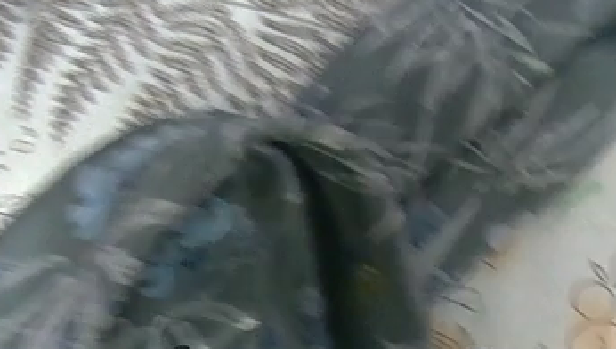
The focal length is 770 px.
Prompt: Compute the depth of pixel (246,31) in camera coordinates. Report lengths in centimetres.
Response: 20.0 cm.

Prompt: Pixel (72,114) to pixel (246,271), how far (centimetres)?
Response: 6.9 cm.

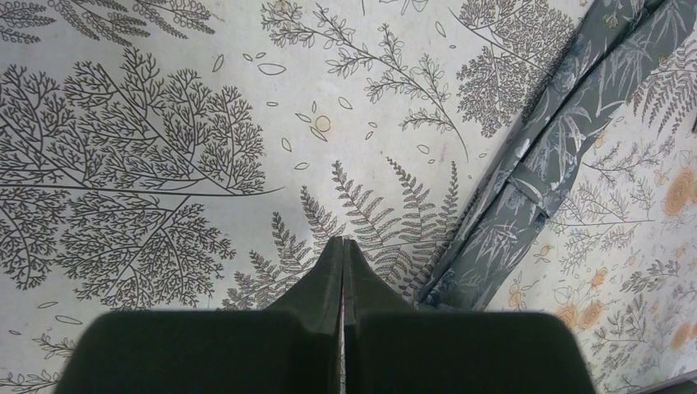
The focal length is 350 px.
Prompt: Compute the depth of pixel (385,368) in camera coordinates. Report lengths in centimetres.
Response: 3.2 cm.

Prompt: Pixel (385,368) to pixel (182,146), how far (centimetres)?
Response: 13.3 cm.

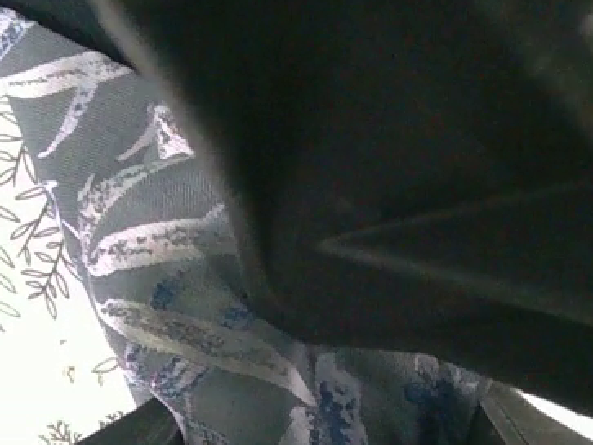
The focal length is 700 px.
Prompt: Compute the depth of pixel (417,296) in camera coordinates. Report lengths in centimetres.
Response: 7.9 cm.

Prompt: Pixel (69,305) to pixel (206,233), how far (centimetres)?
Response: 6.5 cm.

